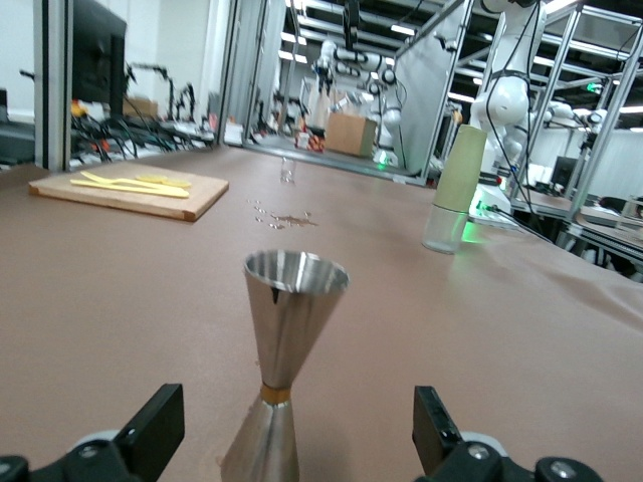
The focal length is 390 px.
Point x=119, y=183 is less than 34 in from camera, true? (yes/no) yes
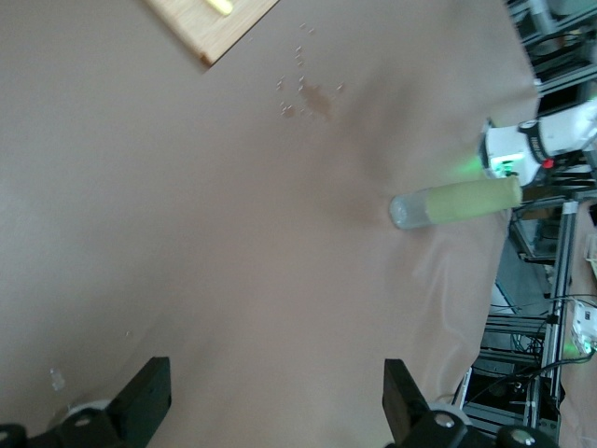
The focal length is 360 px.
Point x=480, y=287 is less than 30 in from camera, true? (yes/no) no
